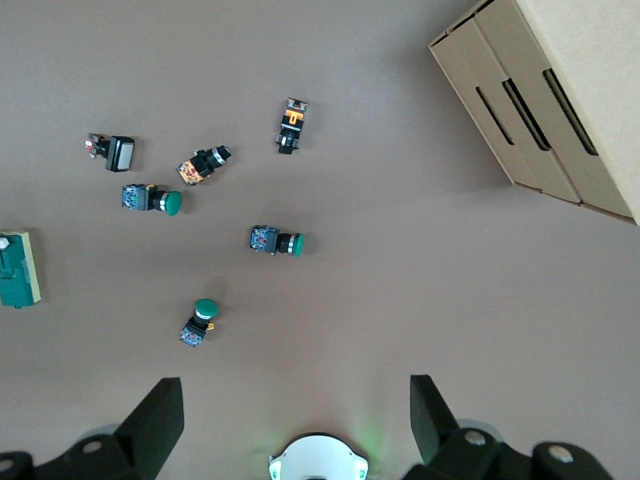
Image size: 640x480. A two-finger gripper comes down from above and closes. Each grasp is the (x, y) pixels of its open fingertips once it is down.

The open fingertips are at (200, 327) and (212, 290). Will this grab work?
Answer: No

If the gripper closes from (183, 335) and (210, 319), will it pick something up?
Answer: No

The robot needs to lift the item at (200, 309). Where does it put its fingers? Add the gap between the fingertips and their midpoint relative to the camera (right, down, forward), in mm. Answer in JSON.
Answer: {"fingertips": [[180, 313], [221, 335]], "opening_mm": 78, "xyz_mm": [-206, 141, 656]}

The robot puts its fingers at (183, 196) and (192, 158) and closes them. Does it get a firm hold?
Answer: No

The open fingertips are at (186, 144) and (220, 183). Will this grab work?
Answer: Yes

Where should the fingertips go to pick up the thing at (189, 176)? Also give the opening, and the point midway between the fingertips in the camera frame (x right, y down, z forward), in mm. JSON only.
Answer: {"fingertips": [[193, 146], [218, 177]], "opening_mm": 57, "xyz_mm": [-174, -119, 577]}

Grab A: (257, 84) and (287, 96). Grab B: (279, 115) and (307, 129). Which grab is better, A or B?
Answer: B

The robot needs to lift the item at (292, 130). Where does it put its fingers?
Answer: [[275, 123], [308, 132]]

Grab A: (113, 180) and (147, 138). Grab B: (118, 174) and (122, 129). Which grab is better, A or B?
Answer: B

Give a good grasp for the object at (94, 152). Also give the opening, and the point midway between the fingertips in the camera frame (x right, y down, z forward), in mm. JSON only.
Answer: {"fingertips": [[105, 127], [118, 178]], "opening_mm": 74, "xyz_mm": [-314, -132, 574]}

